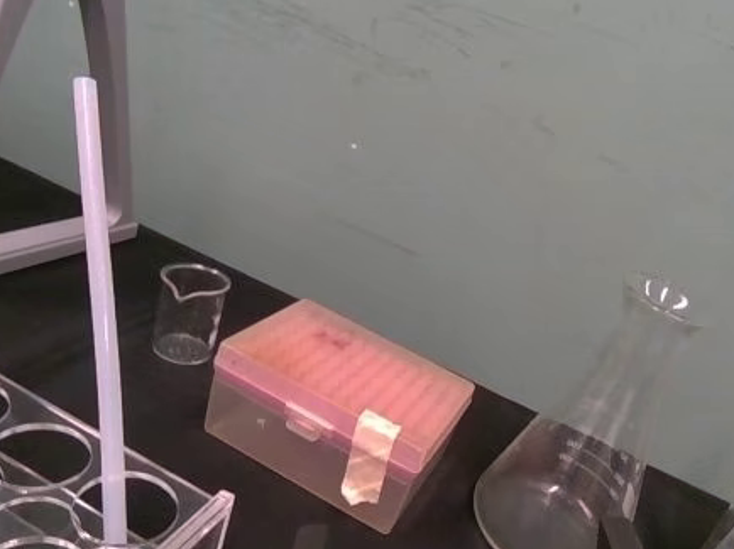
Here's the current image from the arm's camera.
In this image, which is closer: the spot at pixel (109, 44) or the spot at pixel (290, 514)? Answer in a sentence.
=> Between the spot at pixel (109, 44) and the spot at pixel (290, 514), the lens is nearest to the spot at pixel (290, 514).
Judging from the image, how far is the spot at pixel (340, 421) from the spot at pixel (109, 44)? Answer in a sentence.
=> The distance of the spot at pixel (340, 421) from the spot at pixel (109, 44) is about 28.7 centimetres.
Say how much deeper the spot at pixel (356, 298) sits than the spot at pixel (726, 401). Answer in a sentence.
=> The additional distance from the camera to the spot at pixel (356, 298), beyond the spot at pixel (726, 401), is 15.0 centimetres.
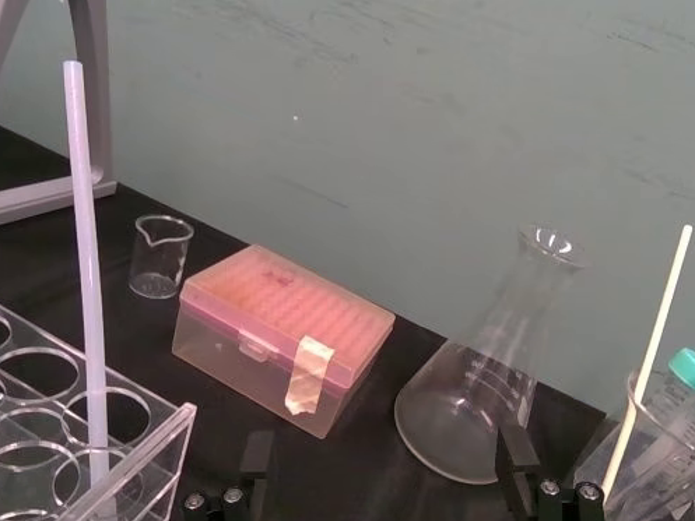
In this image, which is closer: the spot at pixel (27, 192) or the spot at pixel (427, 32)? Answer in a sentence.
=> Between the spot at pixel (27, 192) and the spot at pixel (427, 32), the lens is nearest to the spot at pixel (27, 192).
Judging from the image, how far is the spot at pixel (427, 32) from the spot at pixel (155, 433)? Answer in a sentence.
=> The distance of the spot at pixel (427, 32) from the spot at pixel (155, 433) is about 58.0 centimetres.
